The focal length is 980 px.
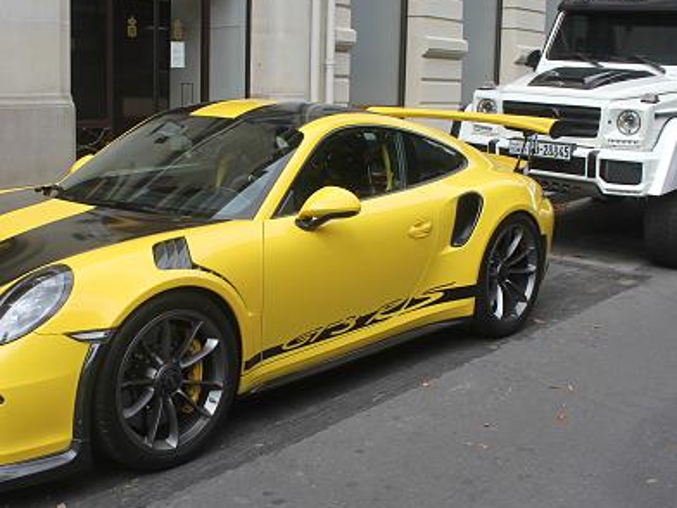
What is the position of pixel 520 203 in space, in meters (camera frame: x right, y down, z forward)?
(1.12, -0.31, 6.12)

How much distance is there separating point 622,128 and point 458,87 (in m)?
9.35

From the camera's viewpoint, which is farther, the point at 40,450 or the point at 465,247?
the point at 465,247

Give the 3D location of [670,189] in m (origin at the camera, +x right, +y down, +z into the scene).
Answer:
(2.69, -0.53, 8.15)

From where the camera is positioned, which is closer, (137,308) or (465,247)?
(137,308)

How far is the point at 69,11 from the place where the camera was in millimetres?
10653

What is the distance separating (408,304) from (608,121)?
376cm

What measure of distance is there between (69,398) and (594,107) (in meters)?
6.00

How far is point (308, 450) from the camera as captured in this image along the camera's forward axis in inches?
170

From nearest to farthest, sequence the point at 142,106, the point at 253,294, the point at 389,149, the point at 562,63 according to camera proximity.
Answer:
1. the point at 253,294
2. the point at 389,149
3. the point at 562,63
4. the point at 142,106

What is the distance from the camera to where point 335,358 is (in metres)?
4.91

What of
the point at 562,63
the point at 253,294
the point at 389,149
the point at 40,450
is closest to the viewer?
the point at 40,450

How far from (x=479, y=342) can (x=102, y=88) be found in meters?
7.03

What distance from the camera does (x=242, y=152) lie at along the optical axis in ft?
16.0

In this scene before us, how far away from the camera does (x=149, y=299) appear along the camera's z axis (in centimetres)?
384

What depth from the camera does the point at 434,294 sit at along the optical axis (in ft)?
18.2

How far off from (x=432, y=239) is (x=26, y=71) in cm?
626

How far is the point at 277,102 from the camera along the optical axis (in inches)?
217

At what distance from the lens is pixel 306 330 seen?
15.3 ft

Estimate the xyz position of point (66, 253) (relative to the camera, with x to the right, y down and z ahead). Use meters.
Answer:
(-1.11, 0.00, 3.95)

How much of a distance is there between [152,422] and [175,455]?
0.18 m

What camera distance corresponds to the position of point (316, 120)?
16.7ft
